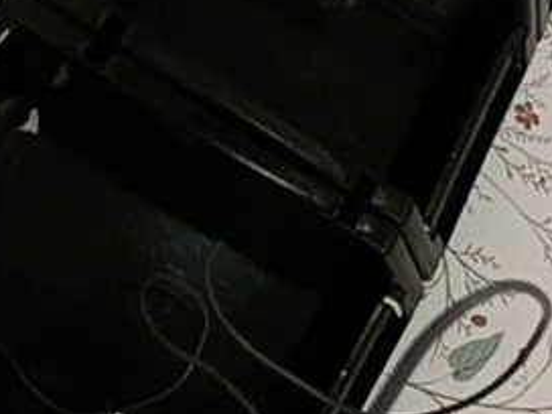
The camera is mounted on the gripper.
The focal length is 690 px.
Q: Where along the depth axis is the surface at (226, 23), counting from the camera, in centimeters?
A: The camera is 28.4 cm from the surface at (226, 23).
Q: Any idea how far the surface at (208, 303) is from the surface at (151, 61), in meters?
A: I'd say 0.110 m.
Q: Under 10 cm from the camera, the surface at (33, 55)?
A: no
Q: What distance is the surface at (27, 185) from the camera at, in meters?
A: 0.256 m.
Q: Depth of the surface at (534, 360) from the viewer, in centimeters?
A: That's 31.2 cm.
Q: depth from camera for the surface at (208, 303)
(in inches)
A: Depth: 10.7 in.
